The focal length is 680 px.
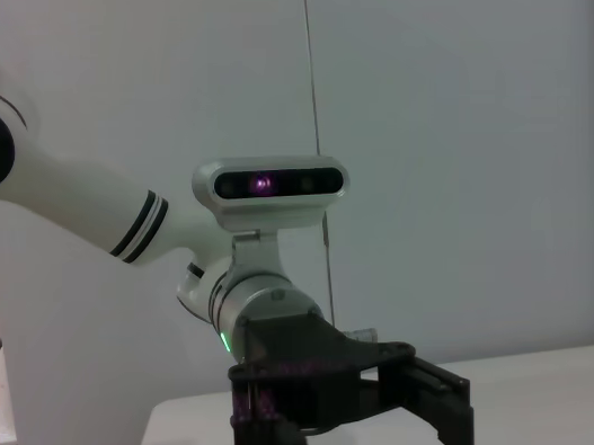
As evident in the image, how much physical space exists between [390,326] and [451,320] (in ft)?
0.26

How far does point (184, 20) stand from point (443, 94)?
0.32 meters

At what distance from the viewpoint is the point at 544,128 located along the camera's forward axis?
84.4 cm

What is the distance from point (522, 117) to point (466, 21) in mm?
137

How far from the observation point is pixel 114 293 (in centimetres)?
83.0

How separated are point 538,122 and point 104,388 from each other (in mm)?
624

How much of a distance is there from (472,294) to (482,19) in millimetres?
340

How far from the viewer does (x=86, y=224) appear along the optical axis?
18.78 inches

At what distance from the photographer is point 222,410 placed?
77.4 centimetres

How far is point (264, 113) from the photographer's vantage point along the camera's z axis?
814mm

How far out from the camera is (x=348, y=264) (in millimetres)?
845

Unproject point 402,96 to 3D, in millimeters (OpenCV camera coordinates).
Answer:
(129, -154, 825)

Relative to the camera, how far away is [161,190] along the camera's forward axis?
81.7 centimetres

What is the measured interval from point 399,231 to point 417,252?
0.118ft

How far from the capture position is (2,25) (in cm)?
78.1

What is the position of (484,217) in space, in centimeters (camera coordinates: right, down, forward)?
(23.5, -0.6, 85.2)

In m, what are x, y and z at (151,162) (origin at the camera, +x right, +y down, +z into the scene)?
(-0.171, -0.071, 0.813)

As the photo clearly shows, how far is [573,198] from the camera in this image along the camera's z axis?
2.813 feet
